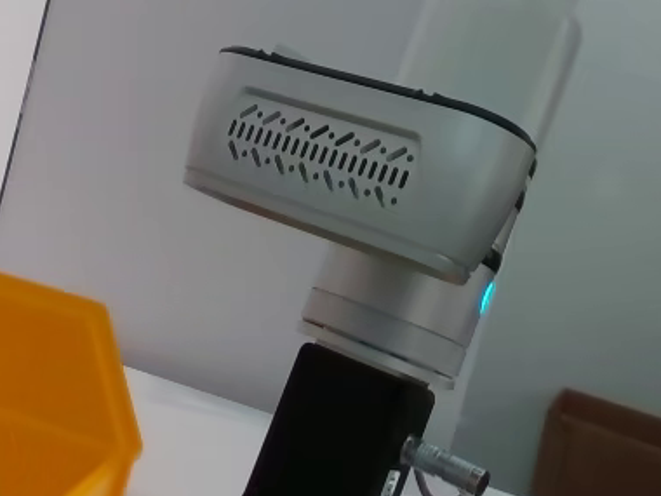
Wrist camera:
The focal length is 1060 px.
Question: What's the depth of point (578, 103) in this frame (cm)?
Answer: About 255.3 centimeters from the camera.

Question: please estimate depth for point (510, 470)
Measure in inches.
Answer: Point (510, 470) sits about 108.5 inches away.

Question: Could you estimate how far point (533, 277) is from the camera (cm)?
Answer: Estimated at 265.8 centimeters.

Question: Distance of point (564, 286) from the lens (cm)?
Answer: Estimated at 265.2 centimeters.

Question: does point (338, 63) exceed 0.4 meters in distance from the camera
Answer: Yes

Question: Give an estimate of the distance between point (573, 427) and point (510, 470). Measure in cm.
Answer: Around 27.1 centimeters.

